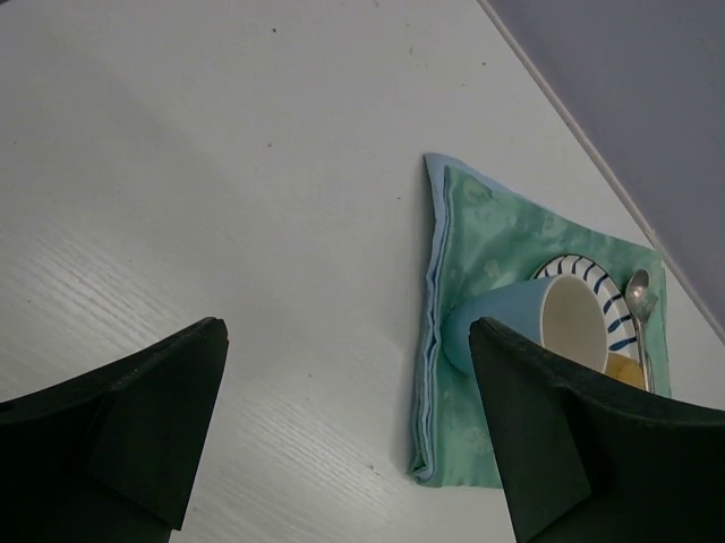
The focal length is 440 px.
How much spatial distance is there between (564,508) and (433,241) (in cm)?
28.6

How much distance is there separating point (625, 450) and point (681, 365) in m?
0.655

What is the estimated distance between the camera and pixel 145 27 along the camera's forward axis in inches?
10.98

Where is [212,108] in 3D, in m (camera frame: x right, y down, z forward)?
(-0.102, -0.113, 0.294)

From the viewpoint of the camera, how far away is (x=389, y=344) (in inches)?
13.31

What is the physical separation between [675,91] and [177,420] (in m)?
0.580

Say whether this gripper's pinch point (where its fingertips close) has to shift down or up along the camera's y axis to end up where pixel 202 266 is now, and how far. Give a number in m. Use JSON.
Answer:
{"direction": "up", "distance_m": 0.023}

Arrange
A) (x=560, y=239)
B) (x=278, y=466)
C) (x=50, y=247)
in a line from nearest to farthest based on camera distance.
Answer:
1. (x=50, y=247)
2. (x=278, y=466)
3. (x=560, y=239)

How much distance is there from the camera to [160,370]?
0.102 meters

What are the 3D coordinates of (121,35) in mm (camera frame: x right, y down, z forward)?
(-150, -149, 270)

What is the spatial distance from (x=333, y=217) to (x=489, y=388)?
22.1cm

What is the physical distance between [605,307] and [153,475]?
50.4 centimetres

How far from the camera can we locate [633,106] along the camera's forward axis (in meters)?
0.508

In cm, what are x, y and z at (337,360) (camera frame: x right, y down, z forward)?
(-2.0, 5.8, 31.2)

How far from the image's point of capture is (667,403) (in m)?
0.077

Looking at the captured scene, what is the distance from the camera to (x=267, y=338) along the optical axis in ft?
0.943

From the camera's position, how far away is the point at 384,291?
0.344m

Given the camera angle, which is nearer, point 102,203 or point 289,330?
point 102,203

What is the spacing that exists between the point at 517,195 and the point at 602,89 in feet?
0.665

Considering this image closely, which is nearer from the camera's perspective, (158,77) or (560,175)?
(158,77)

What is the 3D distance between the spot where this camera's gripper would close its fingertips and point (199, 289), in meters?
0.154

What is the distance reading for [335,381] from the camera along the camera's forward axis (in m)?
0.309

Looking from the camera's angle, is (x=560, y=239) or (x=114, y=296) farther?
(x=560, y=239)

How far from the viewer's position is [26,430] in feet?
0.204

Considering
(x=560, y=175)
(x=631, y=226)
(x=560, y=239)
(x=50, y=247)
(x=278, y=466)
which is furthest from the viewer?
(x=631, y=226)

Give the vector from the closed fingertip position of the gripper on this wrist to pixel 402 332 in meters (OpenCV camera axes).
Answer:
(0.035, 0.026, 0.197)

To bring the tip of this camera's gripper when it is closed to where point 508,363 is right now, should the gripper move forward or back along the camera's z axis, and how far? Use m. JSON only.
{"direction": "back", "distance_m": 0.034}
